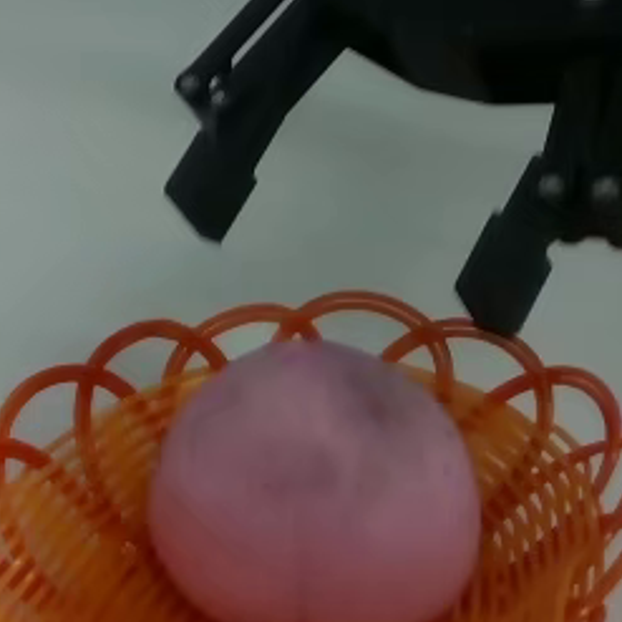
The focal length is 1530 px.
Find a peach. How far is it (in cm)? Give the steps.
Pixel: (313, 484)
Endpoints: (156, 473), (478, 511)
Apparent span = sqrt((478 - 156)^2 + (511 - 473)^2) = 324 px
True span ≈ 6.0 cm
Depth = focal length * true span / apparent span = 1530 * 6.0 / 324 = 28.3 cm
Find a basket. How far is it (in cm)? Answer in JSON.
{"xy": [16, 600], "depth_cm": 27.9}
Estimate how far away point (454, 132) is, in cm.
54.8
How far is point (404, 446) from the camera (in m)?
0.276
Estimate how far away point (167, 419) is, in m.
0.323
